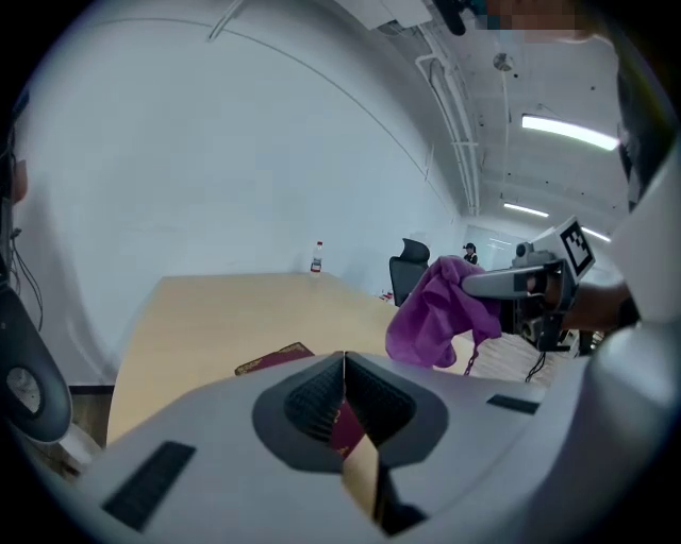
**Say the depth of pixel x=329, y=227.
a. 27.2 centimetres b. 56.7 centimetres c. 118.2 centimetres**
c

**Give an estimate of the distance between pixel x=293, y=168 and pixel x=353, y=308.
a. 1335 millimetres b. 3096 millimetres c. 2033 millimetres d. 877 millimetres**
d

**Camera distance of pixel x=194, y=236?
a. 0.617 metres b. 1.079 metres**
a

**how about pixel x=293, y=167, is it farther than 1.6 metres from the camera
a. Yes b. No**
b

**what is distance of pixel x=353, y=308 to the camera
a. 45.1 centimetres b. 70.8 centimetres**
b

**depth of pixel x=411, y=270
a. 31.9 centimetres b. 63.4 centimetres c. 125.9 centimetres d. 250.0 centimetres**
c

